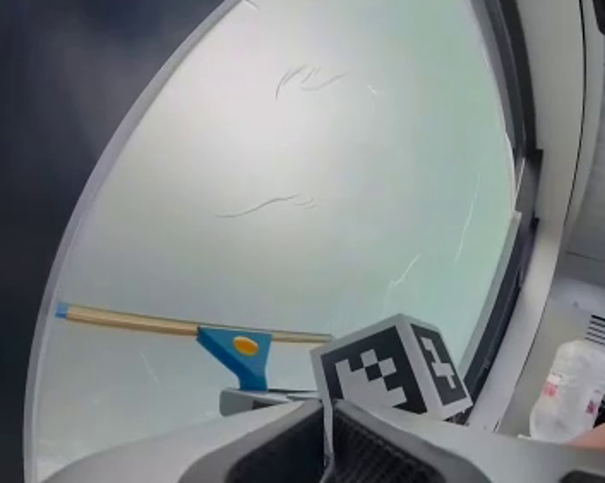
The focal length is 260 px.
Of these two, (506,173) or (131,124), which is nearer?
(131,124)

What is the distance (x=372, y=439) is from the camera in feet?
0.221

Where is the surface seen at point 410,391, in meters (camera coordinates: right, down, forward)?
(0.058, 0.080, 0.117)

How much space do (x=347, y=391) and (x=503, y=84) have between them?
1.732 metres

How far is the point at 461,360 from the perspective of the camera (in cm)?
117.7

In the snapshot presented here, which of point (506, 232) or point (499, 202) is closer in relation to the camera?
point (499, 202)

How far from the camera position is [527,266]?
1869 mm

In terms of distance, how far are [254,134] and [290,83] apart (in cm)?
7.9

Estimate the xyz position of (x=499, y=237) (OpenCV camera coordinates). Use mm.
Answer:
(1042, -51, 1169)

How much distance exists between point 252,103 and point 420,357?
0.276m

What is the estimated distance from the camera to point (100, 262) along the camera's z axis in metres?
0.198

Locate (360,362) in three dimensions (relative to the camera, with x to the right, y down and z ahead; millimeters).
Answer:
(34, 71, 140)

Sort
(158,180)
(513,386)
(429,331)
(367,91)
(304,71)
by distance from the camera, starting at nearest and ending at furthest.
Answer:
(429,331), (158,180), (304,71), (367,91), (513,386)

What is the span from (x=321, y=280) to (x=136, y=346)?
9.70 inches

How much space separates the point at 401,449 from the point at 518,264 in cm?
173.8

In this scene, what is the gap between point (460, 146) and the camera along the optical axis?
0.610 meters

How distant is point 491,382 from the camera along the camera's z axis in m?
1.642

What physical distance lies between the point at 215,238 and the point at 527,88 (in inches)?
70.10

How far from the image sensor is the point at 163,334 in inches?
9.50

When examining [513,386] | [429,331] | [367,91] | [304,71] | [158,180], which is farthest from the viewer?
[513,386]

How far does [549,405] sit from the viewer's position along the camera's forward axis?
652 mm

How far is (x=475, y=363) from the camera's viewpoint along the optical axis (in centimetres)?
114.6
